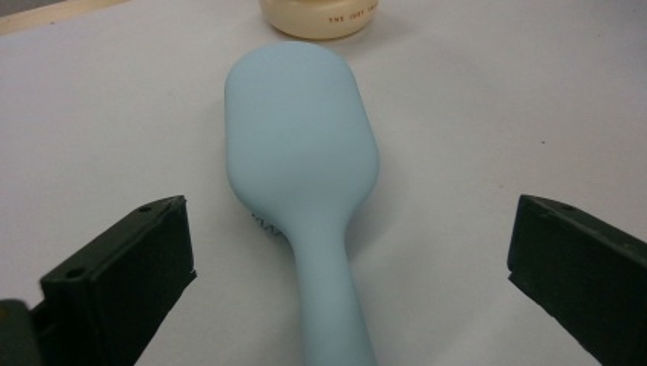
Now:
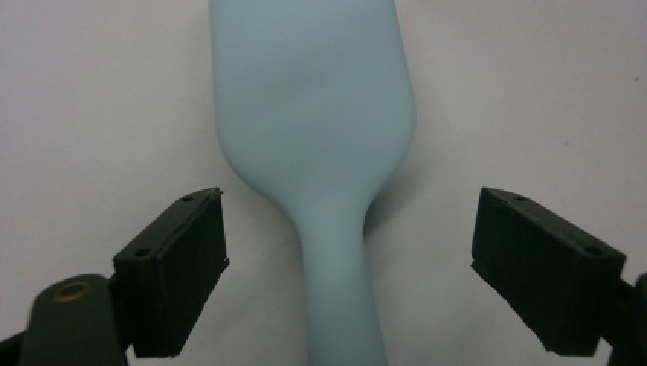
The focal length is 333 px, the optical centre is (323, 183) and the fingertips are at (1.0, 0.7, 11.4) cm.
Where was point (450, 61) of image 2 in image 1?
[405, 132]
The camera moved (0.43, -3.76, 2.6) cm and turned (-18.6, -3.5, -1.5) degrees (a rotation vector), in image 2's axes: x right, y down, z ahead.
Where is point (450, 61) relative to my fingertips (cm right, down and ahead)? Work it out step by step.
Match in image 1: (405, 132)
Lens distortion: small
With the camera's turn undone = (405, 132) rotated by (18.6, 3.5, 1.5) degrees = (441, 12)
Disparity in y = 12 - 61 = -49 px
Pixels from centre = 12 - 183 = -171 px
Depth = (focal length * move down - pixels from centre * move ahead) / disparity = (333 * (-3.76) - (-171) * 2.6) / (-49) = (-1252.08 - (-444.6)) / (-49) = -807.48 / (-49) = 16.5 cm
Right of the camera = (x - centre x) * depth / focal length = (450 - 323) * 16.5 / 333 = 6.3 cm
Down from the camera = (y - centre y) * depth / focal length = (61 - 183) * 16.5 / 333 = -6.0 cm
From the fingertips = (right, down, depth) - fingertips = (6.3, -6.0, 16.5) - (1.0, 0.7, 11.4) = (5.3, -6.7, 5.1) cm
Is that point where the fingertips would close? no
